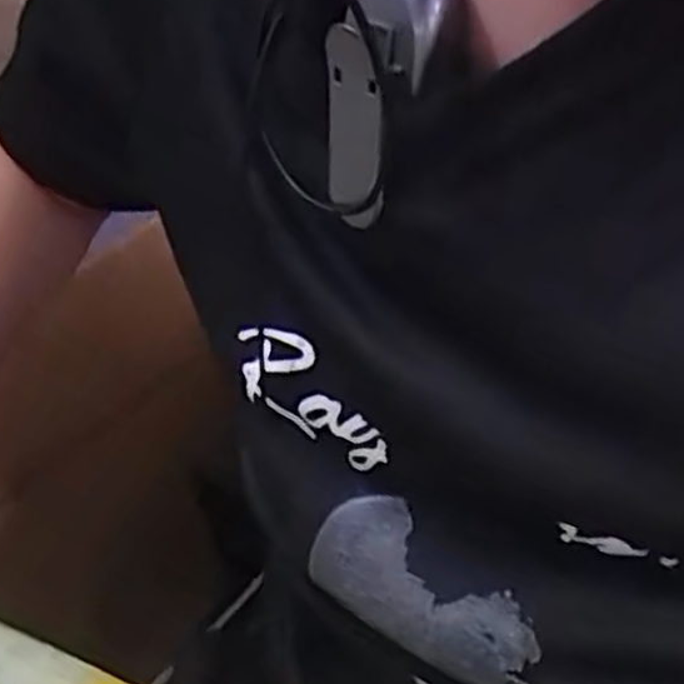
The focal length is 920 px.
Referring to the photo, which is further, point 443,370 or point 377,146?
point 443,370

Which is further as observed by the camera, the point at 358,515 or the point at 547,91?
the point at 358,515

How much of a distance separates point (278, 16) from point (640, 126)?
0.282ft

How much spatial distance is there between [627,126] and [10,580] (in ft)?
2.75

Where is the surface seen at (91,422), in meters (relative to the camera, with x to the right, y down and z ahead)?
(-0.258, 0.083, 0.942)

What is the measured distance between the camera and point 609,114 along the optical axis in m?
0.19

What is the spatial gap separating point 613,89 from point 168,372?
852 millimetres

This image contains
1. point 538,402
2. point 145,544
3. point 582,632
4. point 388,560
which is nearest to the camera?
point 538,402

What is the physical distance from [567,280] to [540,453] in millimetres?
50

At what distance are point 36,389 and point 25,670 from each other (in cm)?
59.8

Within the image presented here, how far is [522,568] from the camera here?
0.835 ft

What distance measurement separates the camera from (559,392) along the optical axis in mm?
218

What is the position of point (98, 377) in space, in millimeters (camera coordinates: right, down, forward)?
(-251, 36, 941)

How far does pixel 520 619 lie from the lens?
0.26 meters

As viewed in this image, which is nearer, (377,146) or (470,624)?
(377,146)

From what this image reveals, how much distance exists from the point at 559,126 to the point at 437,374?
0.239 ft

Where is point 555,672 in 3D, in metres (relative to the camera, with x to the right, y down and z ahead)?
(0.060, 0.093, 0.256)

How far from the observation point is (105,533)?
0.96 m

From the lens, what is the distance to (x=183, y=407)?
1016mm

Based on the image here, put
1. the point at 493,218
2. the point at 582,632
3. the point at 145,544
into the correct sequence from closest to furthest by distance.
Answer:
the point at 493,218 → the point at 582,632 → the point at 145,544

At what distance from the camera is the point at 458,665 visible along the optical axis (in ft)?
0.86

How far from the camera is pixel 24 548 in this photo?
35.19 inches

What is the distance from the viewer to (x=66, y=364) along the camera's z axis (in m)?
0.91
